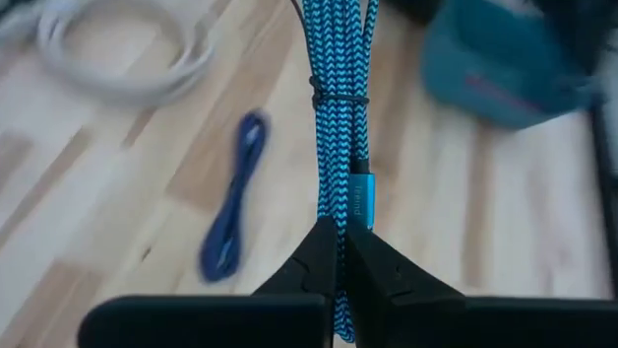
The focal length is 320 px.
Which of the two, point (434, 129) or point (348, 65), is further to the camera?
point (434, 129)

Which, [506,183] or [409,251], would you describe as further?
[506,183]

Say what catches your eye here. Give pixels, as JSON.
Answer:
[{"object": "teal braided cable", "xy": [337, 105]}]

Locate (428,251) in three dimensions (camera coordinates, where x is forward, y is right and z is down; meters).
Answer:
(0.335, 0.126, 0.082)

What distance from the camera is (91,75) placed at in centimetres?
29.5

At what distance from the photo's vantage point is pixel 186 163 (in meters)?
0.291

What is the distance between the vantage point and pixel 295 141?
0.337 metres

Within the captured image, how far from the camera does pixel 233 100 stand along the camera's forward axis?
13.11 inches

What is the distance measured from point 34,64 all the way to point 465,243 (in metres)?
0.460

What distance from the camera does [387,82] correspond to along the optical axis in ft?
1.359

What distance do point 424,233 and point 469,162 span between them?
0.420 ft

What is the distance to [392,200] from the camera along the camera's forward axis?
34.6cm

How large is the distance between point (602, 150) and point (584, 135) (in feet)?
0.109

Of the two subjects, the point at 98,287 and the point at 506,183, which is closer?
the point at 98,287

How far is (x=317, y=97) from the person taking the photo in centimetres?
10.2

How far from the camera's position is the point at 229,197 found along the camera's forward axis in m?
0.288

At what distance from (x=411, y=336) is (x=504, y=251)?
38.5 cm

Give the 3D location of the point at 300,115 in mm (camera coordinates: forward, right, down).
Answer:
(352, -9, -64)
